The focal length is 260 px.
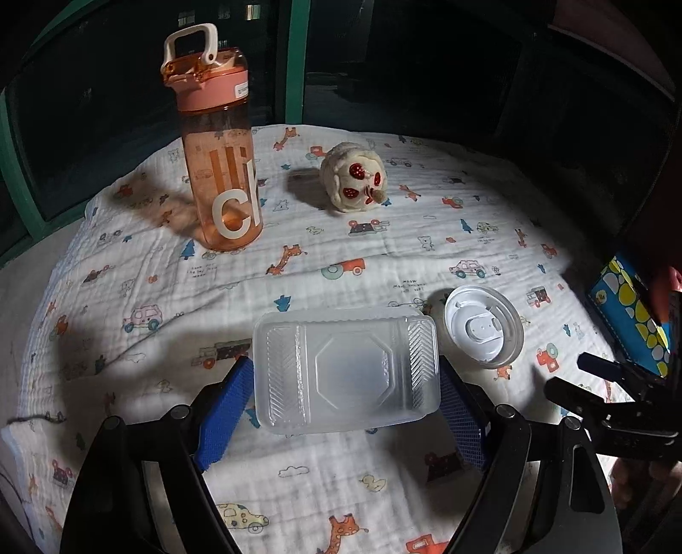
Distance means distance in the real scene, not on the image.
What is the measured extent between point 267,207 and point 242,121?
15.1 centimetres

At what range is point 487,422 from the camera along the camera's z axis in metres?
0.064

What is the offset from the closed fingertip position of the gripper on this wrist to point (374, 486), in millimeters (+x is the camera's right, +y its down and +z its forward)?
(25, 108, 21)

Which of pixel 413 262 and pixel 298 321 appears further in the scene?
pixel 413 262

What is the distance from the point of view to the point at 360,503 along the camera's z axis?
14.2cm

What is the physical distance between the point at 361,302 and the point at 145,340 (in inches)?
8.43

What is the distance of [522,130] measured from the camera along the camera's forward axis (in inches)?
20.88

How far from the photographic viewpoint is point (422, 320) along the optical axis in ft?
0.345

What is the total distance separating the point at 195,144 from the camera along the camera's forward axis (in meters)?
0.177

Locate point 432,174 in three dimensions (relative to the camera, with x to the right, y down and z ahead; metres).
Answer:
(0.180, -0.226, 0.455)

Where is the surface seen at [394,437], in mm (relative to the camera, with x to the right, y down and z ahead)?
(41, 113, 177)

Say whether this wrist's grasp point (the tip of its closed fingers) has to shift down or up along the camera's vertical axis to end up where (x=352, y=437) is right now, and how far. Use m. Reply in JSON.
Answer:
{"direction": "down", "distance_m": 0.076}

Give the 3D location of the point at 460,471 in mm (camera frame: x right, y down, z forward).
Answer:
(97, 146, 158)

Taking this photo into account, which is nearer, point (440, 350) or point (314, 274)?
point (440, 350)

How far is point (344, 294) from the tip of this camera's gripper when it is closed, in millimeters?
125

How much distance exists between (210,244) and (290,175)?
192 mm

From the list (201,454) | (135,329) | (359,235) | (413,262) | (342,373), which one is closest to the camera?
(201,454)

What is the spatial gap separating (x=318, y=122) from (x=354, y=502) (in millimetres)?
557

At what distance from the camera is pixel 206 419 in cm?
6.7

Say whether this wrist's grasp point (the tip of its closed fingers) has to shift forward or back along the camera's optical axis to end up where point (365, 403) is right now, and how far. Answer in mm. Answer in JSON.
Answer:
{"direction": "back", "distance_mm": 34}

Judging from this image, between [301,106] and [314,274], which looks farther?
[301,106]

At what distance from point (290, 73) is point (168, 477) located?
0.489 m

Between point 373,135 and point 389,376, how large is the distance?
1.695 ft

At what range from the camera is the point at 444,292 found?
0.271 meters

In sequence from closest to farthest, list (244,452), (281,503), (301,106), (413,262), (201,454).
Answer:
(201,454) < (281,503) < (244,452) < (413,262) < (301,106)

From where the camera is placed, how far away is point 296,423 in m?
0.093

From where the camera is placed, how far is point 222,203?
22.6 centimetres
